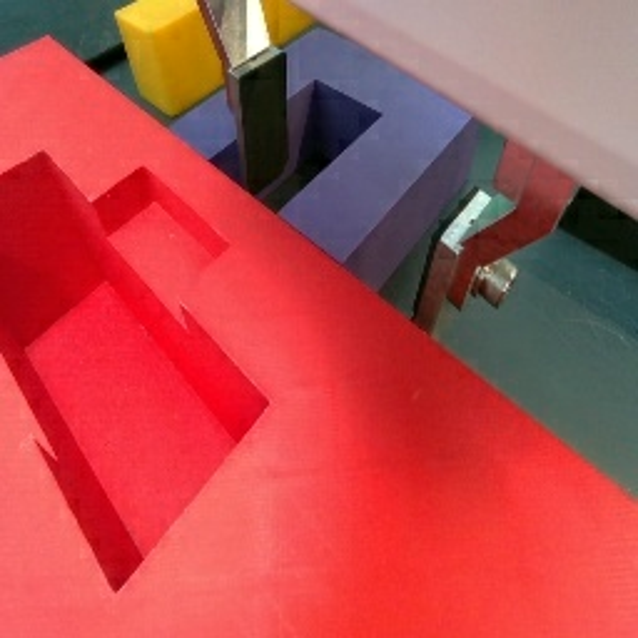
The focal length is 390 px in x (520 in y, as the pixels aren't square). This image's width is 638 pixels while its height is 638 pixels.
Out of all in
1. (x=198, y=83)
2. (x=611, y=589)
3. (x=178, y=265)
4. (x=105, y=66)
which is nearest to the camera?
(x=611, y=589)

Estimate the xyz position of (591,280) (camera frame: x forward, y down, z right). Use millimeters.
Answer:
(157, -13, 114)

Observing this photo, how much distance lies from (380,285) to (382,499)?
0.100 meters

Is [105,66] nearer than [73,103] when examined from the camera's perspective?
No

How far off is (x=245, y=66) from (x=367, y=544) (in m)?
0.122

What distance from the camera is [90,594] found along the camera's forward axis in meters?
0.060

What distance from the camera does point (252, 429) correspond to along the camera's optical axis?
7.3 cm

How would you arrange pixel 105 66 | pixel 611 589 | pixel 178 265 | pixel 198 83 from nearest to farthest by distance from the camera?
1. pixel 611 589
2. pixel 178 265
3. pixel 198 83
4. pixel 105 66

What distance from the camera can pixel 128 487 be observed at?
0.383 feet

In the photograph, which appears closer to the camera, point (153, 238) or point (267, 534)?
point (267, 534)

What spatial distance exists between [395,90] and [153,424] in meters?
0.146

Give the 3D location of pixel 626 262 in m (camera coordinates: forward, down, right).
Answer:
(0.160, -0.018, 0.130)

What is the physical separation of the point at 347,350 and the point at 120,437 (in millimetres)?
85

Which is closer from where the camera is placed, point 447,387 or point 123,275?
point 447,387

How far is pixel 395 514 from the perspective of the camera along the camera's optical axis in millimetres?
64

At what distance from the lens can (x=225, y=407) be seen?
4.24 inches

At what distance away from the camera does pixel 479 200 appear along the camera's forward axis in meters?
0.103

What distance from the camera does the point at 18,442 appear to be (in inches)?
3.29

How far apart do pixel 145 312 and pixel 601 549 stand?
0.124 metres

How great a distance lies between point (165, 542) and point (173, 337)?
0.058 meters

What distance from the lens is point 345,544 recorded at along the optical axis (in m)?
0.062

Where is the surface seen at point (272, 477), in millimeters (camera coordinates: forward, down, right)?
(68, 20, -7)

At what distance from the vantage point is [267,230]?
0.324 feet
